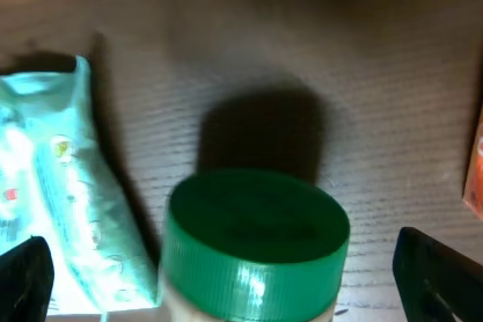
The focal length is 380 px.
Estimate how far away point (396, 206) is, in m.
0.166
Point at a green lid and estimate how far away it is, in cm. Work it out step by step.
Location: (258, 228)
Edge pixels: (164, 232), (343, 262)
Size in the image = √((343 - 164)² + (262 - 232)²) = 181 px
True size ≈ 5.8 cm
Depth = focal length × true size / size in the image = 380 × 5.8 / 181 = 12.2 cm
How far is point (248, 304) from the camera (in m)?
0.111
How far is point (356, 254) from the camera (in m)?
0.175
